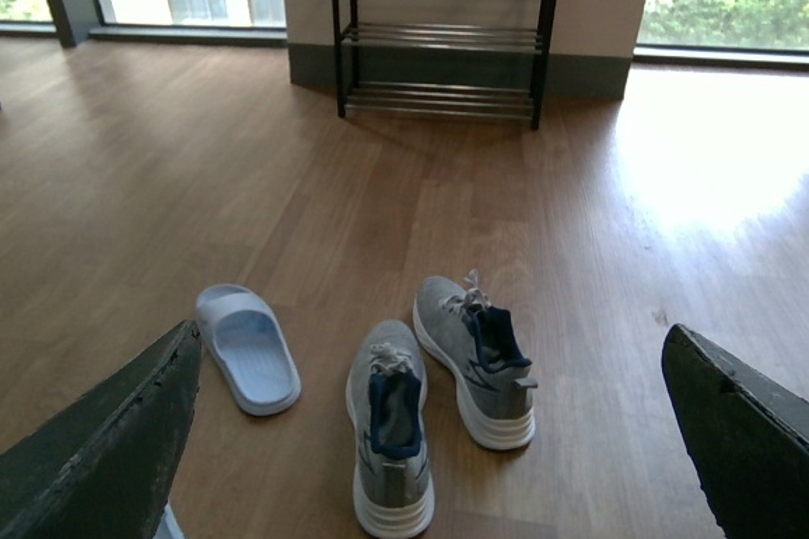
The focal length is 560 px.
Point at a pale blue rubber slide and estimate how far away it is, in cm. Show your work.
Pixel: (238, 325)
Edge pixels: (217, 363), (280, 331)
Size in the image = sqrt((280 - 217)^2 + (363 - 331)^2) = 71 px
Real size: about 8.9 cm
Depth = focal length * real size / size in the image = 560 * 8.9 / 71 = 70.2 cm
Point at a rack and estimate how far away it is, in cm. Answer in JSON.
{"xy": [356, 94], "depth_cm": 158.2}
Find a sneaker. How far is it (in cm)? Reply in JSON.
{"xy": [388, 378], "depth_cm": 52.5}
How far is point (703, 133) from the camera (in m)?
1.39
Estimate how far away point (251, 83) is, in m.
1.65
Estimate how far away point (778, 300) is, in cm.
85.4
